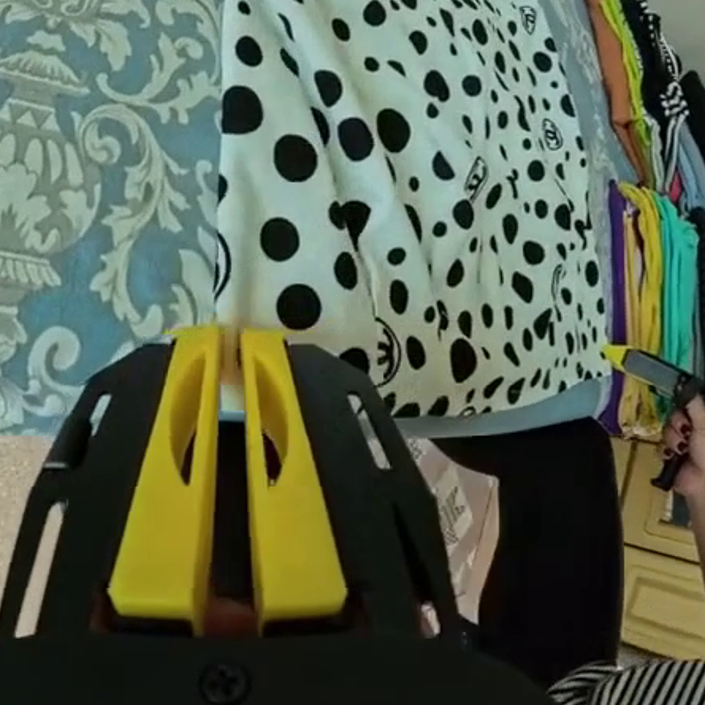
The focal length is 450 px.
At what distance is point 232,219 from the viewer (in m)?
0.195

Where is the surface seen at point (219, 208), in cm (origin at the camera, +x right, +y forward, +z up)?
(-6.0, 19.4, 6.8)

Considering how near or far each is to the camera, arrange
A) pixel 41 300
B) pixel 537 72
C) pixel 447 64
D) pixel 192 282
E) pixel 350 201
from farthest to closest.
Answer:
1. pixel 537 72
2. pixel 447 64
3. pixel 350 201
4. pixel 192 282
5. pixel 41 300

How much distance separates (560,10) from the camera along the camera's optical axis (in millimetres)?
618

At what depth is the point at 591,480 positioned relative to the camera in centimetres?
57.9

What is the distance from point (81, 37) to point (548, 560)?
2.249 feet

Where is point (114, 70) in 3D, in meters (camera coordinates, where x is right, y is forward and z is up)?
(-0.101, 0.159, 0.132)

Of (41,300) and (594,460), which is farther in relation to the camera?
(594,460)

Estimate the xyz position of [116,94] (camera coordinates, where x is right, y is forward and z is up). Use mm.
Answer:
(-100, 161, 119)

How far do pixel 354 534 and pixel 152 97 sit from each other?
7.96 inches

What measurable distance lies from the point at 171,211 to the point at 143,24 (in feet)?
0.336

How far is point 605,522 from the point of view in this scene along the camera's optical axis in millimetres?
553

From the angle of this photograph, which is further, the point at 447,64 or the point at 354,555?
the point at 447,64

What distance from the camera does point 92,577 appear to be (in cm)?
5.5

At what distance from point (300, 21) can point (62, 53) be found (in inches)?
5.22

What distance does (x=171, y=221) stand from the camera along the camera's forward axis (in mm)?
181

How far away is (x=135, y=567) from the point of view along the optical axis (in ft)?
0.192

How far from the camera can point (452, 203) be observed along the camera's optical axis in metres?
0.315

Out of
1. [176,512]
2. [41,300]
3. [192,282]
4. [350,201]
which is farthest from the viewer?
[350,201]

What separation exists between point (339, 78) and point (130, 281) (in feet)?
0.567

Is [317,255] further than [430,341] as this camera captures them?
No

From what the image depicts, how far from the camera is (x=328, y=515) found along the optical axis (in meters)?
0.076

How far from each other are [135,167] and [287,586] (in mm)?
180
